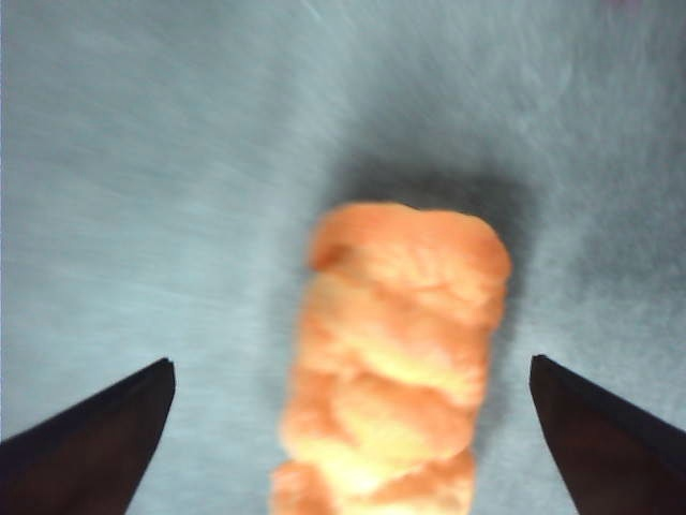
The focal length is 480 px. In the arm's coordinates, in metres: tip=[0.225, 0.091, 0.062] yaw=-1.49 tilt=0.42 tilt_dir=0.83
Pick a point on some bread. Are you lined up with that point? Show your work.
Bread: at (391, 359)
Where the gripper would land: (359, 368)
Error right in the picture ≈ 0.008 m
Error up in the picture ≈ 0.003 m
Picture right, in the arm's axes = (cos(yaw), sin(yaw)) = (cos(-1.49), sin(-1.49)) = (0.081, -0.997)
Picture up, in the arm's axes = (-sin(yaw), cos(yaw)) = (0.997, 0.081)
Move = error right × picture right + error up × picture up = 0.008 × (0.081, -0.997) + 0.003 × (0.997, 0.081) = (0.004, -0.008) m
Goal = tip + move = (0.225, 0.091) + (0.004, -0.008) = (0.229, 0.083) m
Length of the move = √(0.004² + (-0.008)²) = 0.009 m
Lined up (within 0.02 m)? 0.009 < 0.02, so yes
